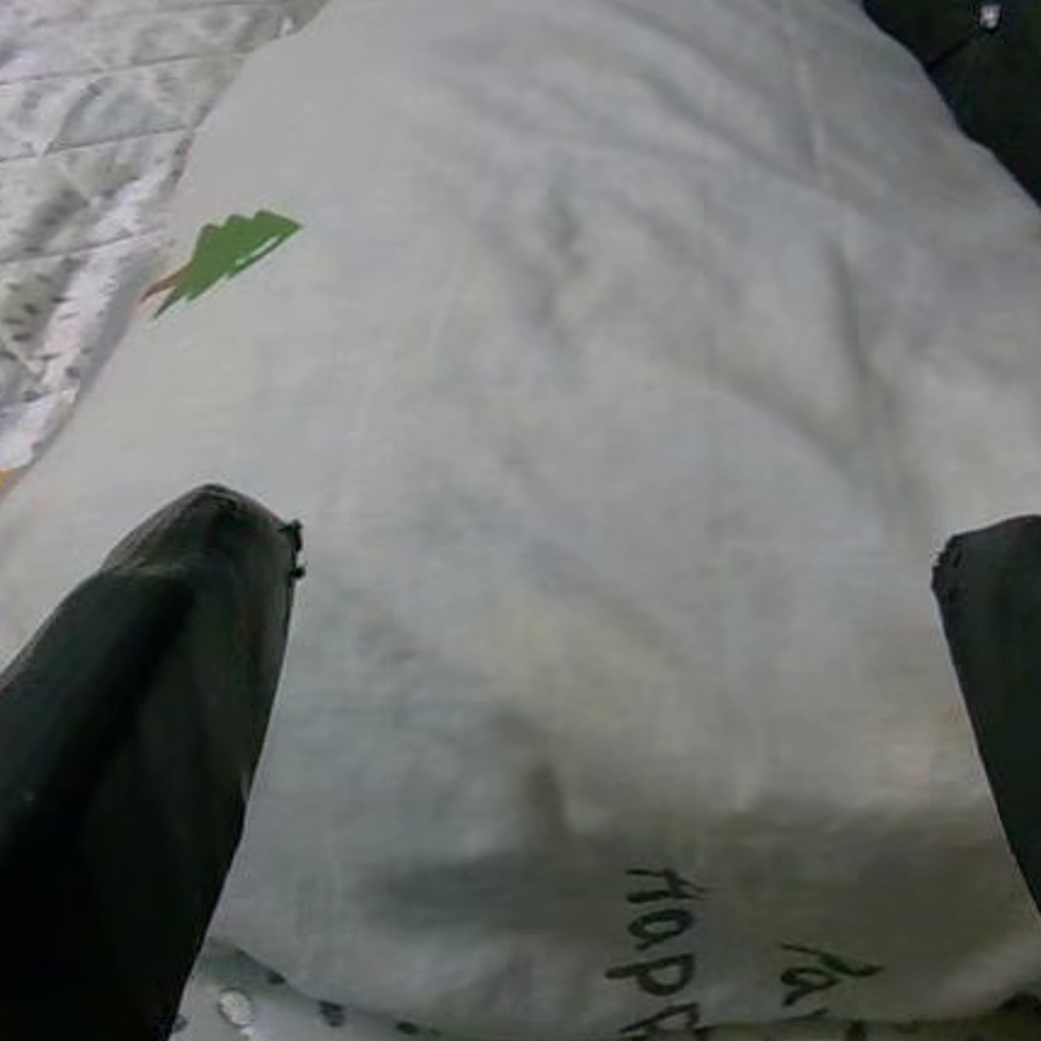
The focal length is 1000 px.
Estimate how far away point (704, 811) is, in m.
0.190
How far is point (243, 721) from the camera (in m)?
0.087
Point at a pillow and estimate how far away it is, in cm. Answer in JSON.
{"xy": [663, 292], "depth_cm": 23.2}
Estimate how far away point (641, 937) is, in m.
0.233
